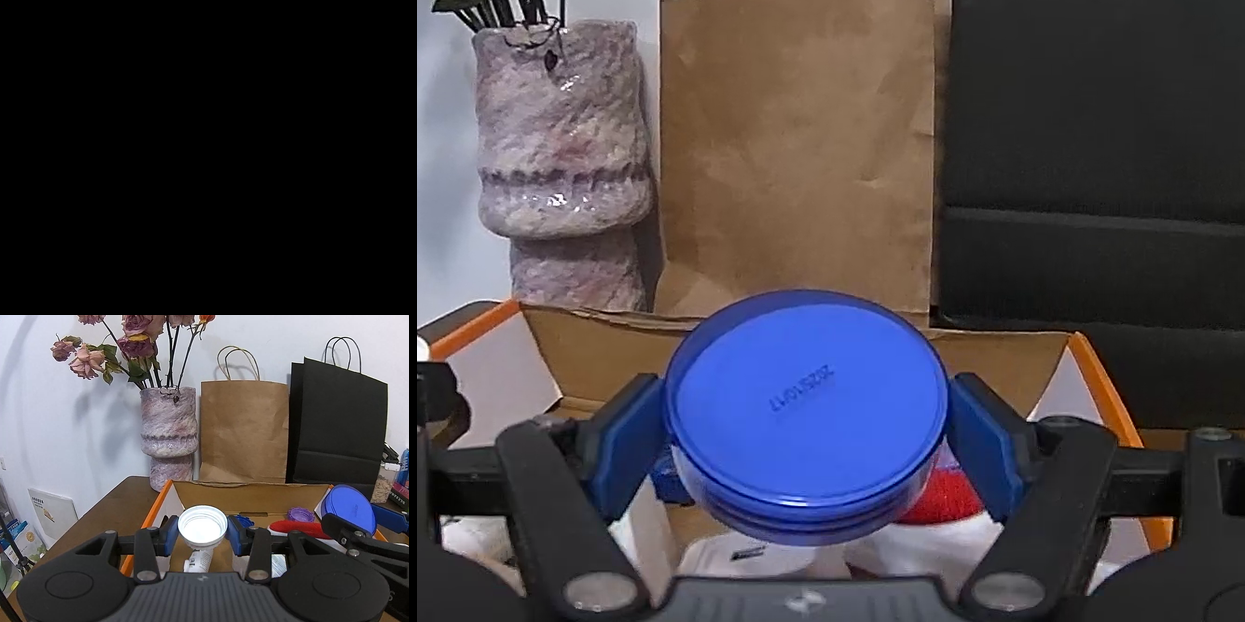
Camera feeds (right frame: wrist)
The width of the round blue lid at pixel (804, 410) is 5.7 cm.
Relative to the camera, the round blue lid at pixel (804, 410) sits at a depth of 13.8 cm.
